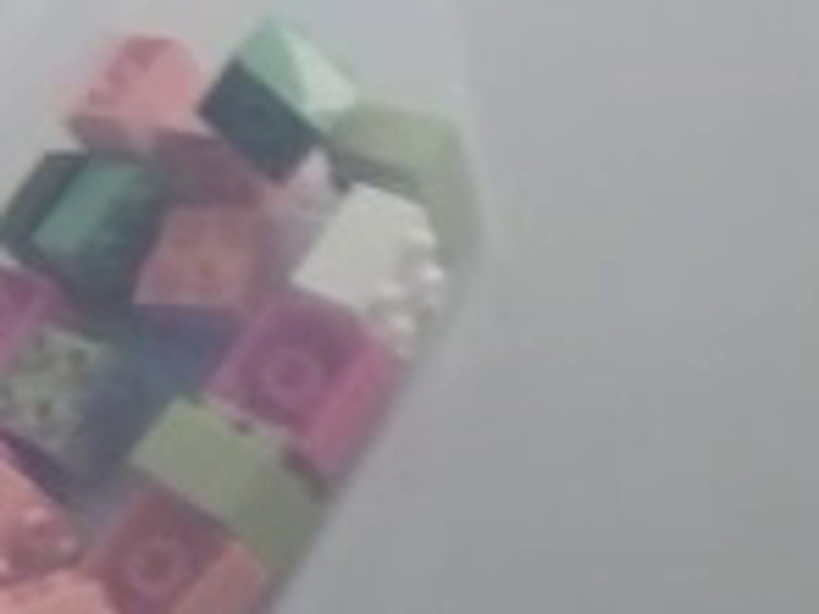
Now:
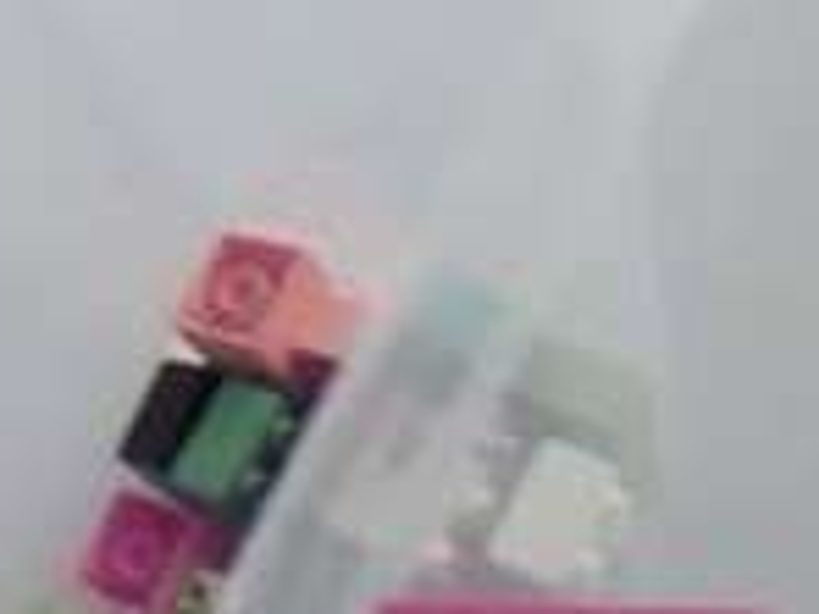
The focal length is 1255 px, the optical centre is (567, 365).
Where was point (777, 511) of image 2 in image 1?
[593, 274]
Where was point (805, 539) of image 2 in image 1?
[617, 297]
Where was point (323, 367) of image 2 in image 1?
[182, 145]
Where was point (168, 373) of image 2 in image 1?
[49, 160]
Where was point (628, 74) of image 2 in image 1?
out of view
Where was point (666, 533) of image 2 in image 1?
[485, 297]
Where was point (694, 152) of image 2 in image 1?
out of view
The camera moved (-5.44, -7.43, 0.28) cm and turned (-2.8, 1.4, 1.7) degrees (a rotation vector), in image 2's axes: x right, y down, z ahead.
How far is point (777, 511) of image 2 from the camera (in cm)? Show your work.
Same point in image 1: (593, 274)
Lens distortion: small
With the camera's turn undone = (593, 274) rotated by (2.8, -1.4, -1.7) degrees = (559, 212)
Disparity in y = 212 - 511 = -299 px
Pixels from centre = 212 - 365 = -153 px
Depth = (focal length * move down - pixels from centre * move ahead) / disparity = (1255 * (-7.43) - (-153) * 0.28) / (-299) = (-9324.65 - (-42.84)) / (-299) = -9281.81 / (-299) = 31.0 cm
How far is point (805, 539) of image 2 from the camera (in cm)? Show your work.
Same point in image 1: (617, 297)
Lens distortion: small
With the camera's turn undone = (617, 297) rotated by (2.8, -1.4, -1.7) degrees = (583, 234)
Disparity in y = 234 - 539 = -305 px
Pixels from centre = 234 - 365 = -131 px
Depth = (focal length * move down - pixels from centre * move ahead) / disparity = (1255 * (-7.43) - (-131) * 0.28) / (-305) = (-9324.65 - (-36.68)) / (-305) = -9287.97 / (-305) = 30.5 cm
